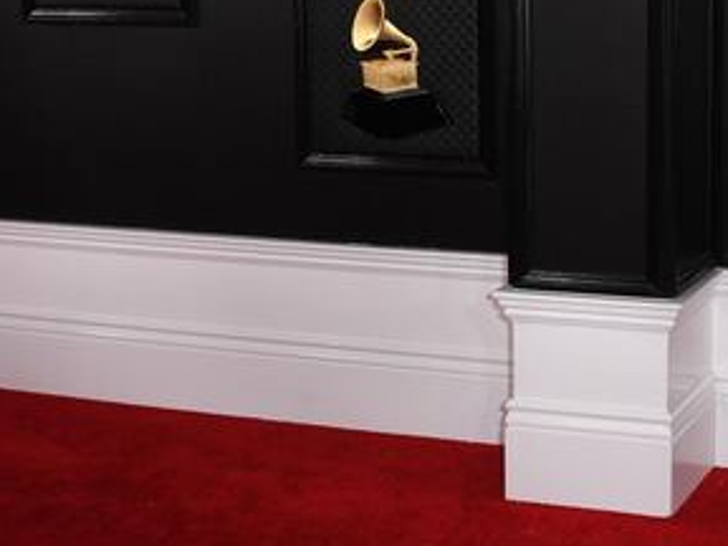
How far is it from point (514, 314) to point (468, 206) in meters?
0.50

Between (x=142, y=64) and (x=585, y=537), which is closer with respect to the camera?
(x=585, y=537)

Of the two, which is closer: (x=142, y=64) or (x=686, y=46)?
(x=686, y=46)

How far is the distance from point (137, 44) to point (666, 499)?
1861 mm

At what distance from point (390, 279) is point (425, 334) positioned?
16cm

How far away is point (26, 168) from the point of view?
4.67 meters

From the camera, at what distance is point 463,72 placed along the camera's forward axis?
3.99 meters

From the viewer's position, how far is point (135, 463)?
4.02 metres

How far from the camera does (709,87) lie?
368 centimetres

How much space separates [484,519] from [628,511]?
1.00 feet

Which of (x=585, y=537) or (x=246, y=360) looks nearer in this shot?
(x=585, y=537)

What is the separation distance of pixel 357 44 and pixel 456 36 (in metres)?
0.26

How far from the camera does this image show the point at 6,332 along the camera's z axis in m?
4.72

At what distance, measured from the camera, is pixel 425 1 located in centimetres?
401

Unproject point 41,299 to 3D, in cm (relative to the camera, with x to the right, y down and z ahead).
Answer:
(-85, 7, 466)

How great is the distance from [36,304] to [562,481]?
1.72 meters

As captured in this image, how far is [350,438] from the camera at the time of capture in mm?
4145

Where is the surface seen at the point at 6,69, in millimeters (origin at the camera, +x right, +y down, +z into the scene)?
(-947, -547, 4641)

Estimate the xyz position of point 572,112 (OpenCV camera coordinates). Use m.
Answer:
(0.44, -0.34, 3.53)

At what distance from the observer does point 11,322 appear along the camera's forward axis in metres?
4.70

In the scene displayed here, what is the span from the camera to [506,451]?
3.62 meters
